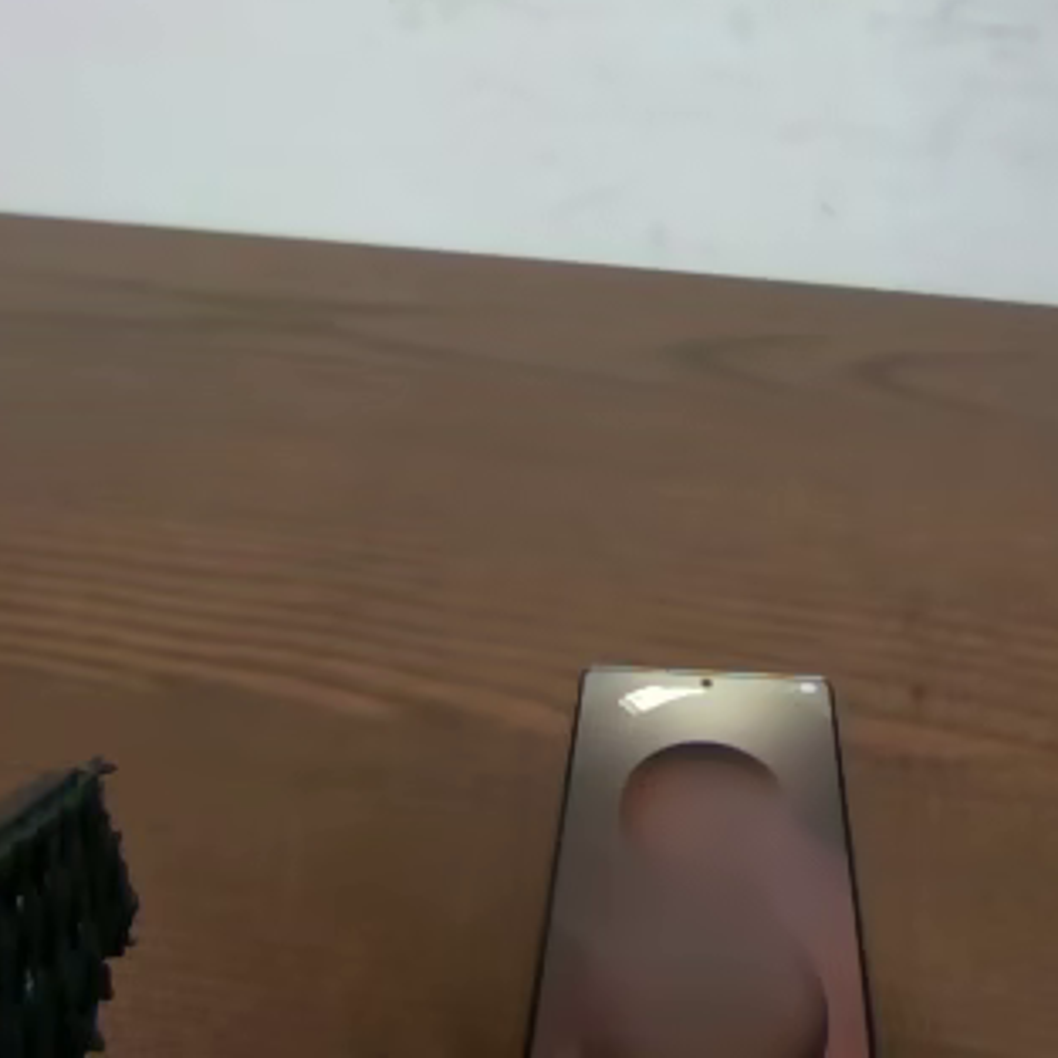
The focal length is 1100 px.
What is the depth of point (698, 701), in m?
0.335
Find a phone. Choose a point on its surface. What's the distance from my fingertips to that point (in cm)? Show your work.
Where the fingertips would meet: at (655, 840), depth ≈ 9.5 cm
Phone: at (701, 941), depth ≈ 26.8 cm
Forward = object depth - fingertip depth = 26.8 - 9.5 = 17.3 cm
Right of the fingertips ≈ 0.9 cm
Down from the fingertips ≈ 8.6 cm
Distance = √(forward² + right² + down²) = √(17.3² + 0.9² + 8.6²) = 19.3 cm
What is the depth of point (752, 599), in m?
0.381
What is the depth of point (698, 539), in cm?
40.8
